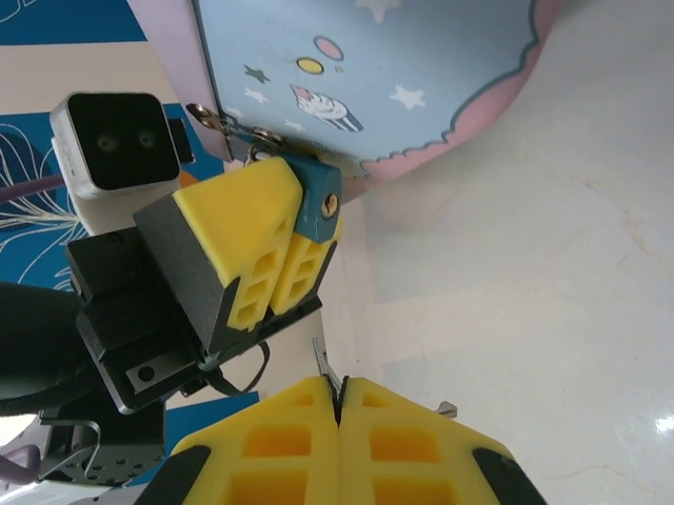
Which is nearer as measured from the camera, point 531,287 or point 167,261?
point 167,261

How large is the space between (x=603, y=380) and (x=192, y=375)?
0.524 ft

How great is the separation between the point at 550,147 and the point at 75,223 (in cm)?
75.2

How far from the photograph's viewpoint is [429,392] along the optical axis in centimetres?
31.3

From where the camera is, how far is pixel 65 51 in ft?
2.235

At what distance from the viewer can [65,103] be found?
0.166 meters

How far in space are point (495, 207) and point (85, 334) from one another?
0.614 feet

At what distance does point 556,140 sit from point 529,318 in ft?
0.262

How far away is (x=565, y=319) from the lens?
167 millimetres

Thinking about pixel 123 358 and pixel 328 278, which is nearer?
pixel 123 358

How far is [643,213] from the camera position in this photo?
12.8 centimetres

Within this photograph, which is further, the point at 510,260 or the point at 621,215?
the point at 510,260

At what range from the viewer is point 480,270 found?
222mm

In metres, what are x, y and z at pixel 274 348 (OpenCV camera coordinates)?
(-0.113, 0.187, 0.786)

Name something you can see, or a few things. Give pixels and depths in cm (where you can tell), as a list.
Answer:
- key [324, 365]
- small bluish padlock [313, 199]: 13.2 cm

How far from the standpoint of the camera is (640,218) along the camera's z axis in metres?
0.129

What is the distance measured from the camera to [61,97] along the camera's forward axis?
68.4cm

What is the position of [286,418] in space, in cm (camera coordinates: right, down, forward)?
(-0.8, 3.0, 7.3)
